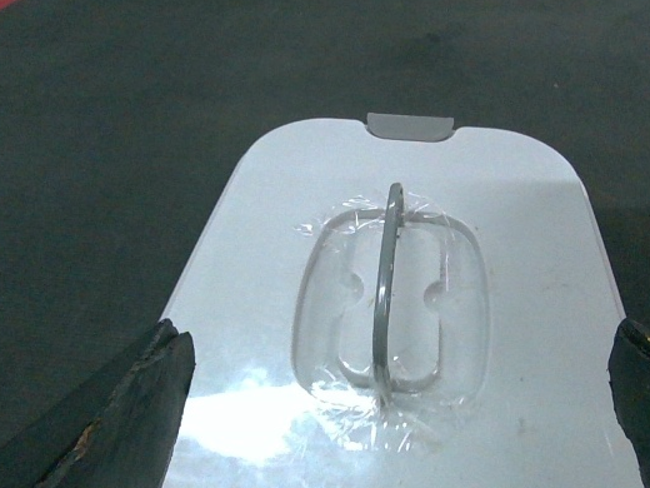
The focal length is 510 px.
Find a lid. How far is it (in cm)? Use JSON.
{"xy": [530, 293], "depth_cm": 24.5}
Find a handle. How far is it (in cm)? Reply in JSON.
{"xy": [384, 284], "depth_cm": 22.1}
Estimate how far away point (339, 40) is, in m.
0.563
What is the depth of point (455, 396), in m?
0.210
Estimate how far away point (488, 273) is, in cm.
25.5
